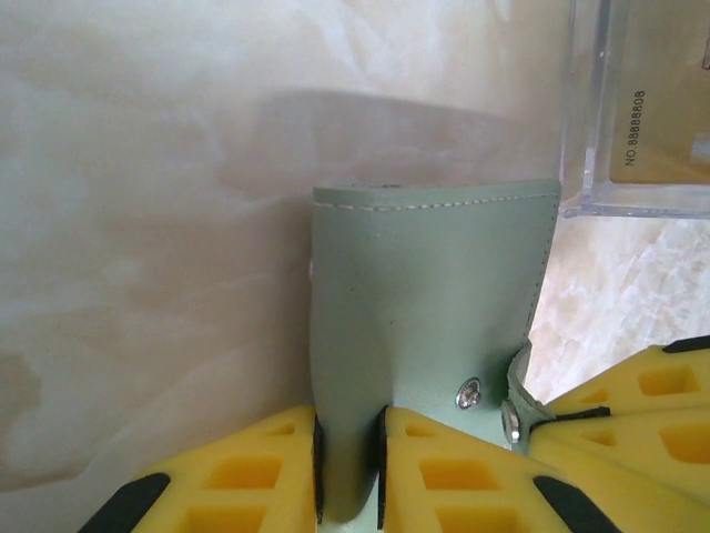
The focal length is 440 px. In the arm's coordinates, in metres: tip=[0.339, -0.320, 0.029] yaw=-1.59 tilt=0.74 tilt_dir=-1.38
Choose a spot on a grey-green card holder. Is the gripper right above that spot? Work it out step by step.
Grey-green card holder: pixel (433, 333)
Going straight down, the gripper lands at: (351, 429)
Offset right in the image ≈ 0.015 m
Offset up in the image ≈ 0.021 m
Image right, in the arm's axes = (cos(yaw), sin(yaw)) = (cos(-1.59), sin(-1.59)) = (-0.019, -1.000)
Image up, in the arm's axes = (-sin(yaw), cos(yaw)) = (1.000, -0.019)
Move = offset right × image right + offset up × image up = 0.015 × (-0.019, -1.000) + 0.021 × (1.000, -0.019) = (0.021, -0.015) m
New position = tip + move = (0.339, -0.320) + (0.021, -0.015) = (0.360, -0.335) m
Distance to move = √(0.021² + (-0.015)²) = 0.026 m
Lined up (within 0.02 m)? 0.026 ≥ 0.02, so no
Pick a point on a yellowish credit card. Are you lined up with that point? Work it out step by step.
Yellowish credit card: pixel (666, 100)
Going straight down, the gripper lands at: (351, 429)
Offset right in the image ≈ 0.126 m
Offset up in the image ≈ 0.071 m
Image right, in the arm's axes = (cos(yaw), sin(yaw)) = (cos(-1.59), sin(-1.59)) = (-0.019, -1.000)
Image up, in the arm's axes = (-sin(yaw), cos(yaw)) = (1.000, -0.019)
Move = offset right × image right + offset up × image up = 0.126 × (-0.019, -1.000) + 0.071 × (1.000, -0.019) = (0.069, -0.127) m
New position = tip + move = (0.339, -0.320) + (0.069, -0.127) = (0.408, -0.447) m
Distance to move = √(0.069² + (-0.127)²) = 0.145 m
Lined up (within 0.02 m)? 0.145 ≥ 0.02, so no
